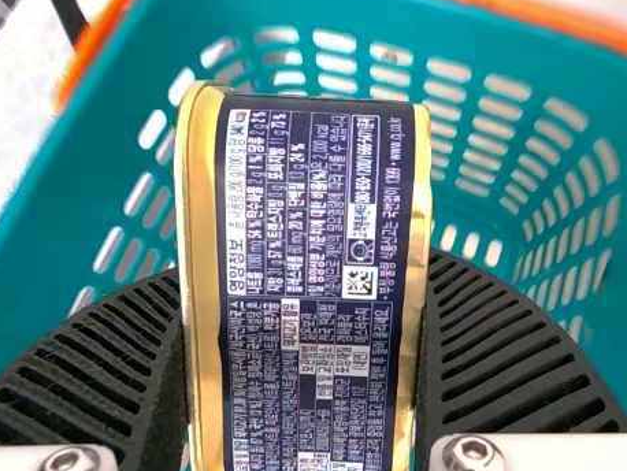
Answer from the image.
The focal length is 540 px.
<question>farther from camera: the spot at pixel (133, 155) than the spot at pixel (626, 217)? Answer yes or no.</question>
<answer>yes</answer>
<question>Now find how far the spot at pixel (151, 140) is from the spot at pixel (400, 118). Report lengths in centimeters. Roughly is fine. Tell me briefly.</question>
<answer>approx 23cm</answer>
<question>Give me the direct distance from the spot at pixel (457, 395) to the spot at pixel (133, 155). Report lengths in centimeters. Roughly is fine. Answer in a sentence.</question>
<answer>The distance is about 25cm.</answer>
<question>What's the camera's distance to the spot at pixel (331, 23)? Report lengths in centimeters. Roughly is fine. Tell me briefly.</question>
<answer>31cm, roughly.</answer>
